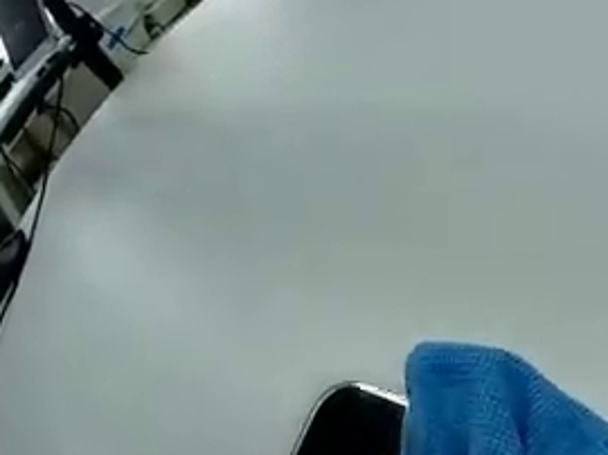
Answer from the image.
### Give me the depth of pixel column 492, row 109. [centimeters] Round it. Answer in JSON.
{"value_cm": 21}

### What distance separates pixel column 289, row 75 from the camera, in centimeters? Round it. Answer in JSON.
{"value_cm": 35}

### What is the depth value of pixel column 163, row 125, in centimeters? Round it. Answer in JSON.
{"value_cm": 43}

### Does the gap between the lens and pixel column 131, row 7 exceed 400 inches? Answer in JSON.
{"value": false}

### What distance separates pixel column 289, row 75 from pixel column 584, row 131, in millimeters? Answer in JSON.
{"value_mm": 226}

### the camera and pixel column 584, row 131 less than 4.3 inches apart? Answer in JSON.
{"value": false}

